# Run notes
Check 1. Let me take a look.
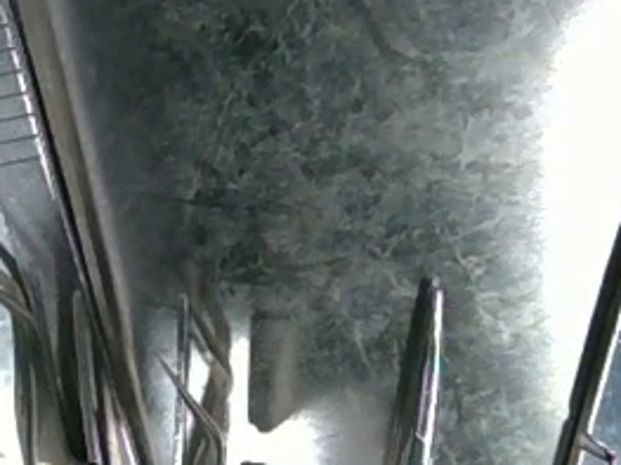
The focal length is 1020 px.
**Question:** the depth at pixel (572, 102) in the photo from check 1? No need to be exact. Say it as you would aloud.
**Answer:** Six inches

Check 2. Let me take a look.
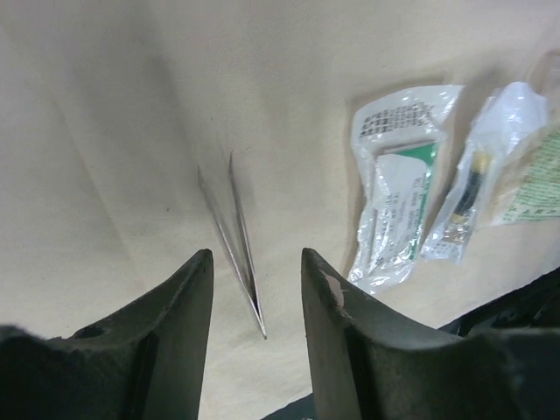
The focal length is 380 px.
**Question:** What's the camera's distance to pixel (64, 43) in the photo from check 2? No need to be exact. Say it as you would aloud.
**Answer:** Four inches

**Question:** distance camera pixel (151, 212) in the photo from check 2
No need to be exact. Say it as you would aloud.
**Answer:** Six inches

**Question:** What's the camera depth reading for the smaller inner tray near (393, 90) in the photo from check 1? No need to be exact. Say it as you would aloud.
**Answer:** Five inches

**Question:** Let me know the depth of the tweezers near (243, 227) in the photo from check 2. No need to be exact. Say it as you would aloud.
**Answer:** Seven inches

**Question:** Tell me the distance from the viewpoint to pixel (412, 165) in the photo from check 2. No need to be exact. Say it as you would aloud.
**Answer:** Eight inches

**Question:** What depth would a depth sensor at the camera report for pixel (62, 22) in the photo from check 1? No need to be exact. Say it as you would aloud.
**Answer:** Five inches

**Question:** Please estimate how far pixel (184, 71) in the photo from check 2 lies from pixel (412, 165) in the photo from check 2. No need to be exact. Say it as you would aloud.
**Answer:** Five inches

